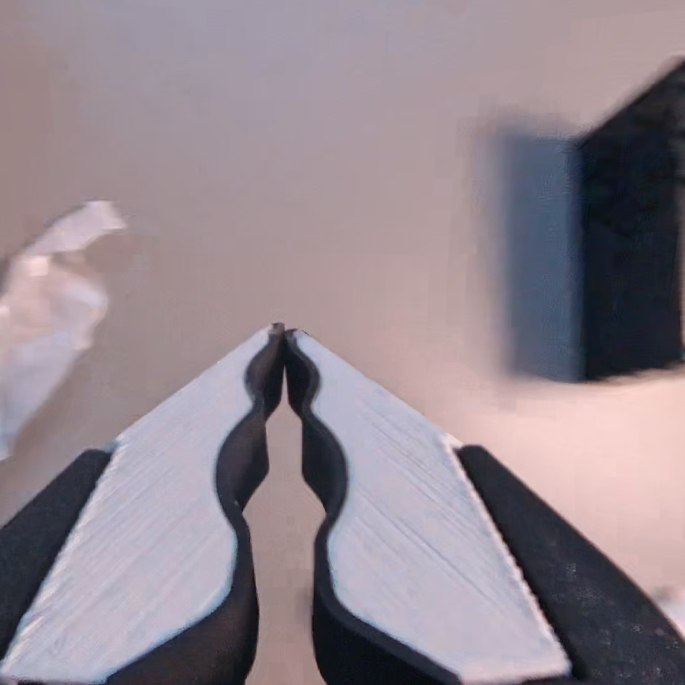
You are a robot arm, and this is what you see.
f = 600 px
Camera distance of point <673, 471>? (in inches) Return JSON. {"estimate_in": 10.0}
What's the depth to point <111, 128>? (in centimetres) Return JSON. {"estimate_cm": 22.2}
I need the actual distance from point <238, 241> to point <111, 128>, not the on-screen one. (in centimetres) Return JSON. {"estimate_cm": 6.2}
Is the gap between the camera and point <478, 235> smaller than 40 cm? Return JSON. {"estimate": true}
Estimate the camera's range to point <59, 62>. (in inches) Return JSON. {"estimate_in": 8.7}
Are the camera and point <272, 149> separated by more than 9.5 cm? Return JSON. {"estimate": true}
